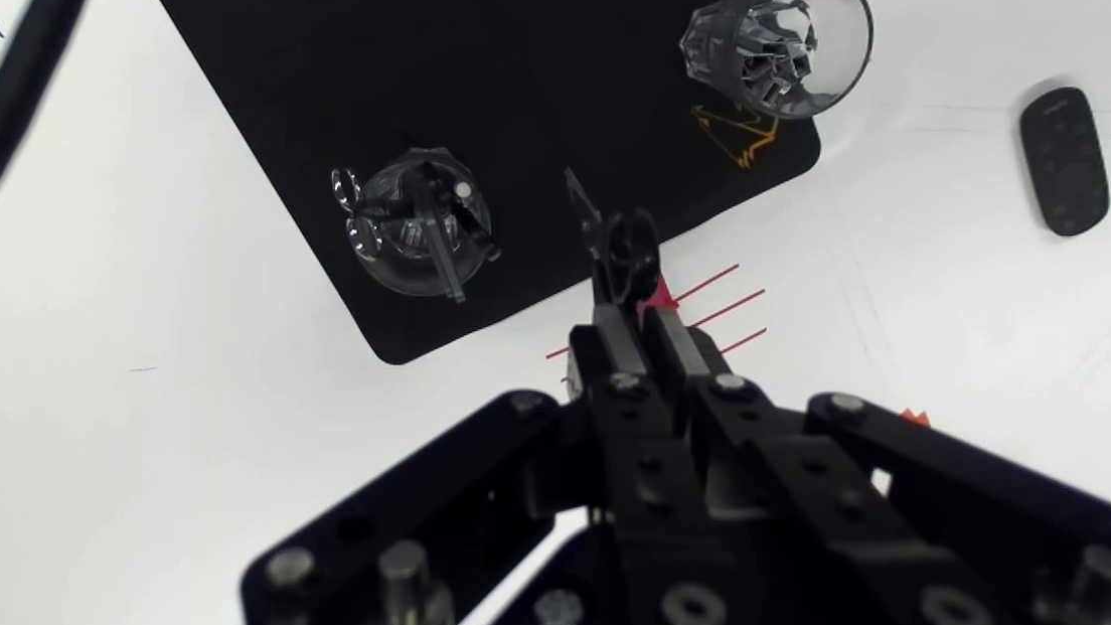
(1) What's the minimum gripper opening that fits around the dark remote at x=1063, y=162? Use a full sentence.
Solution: The dark remote at x=1063, y=162 is roughly 55 mm across.
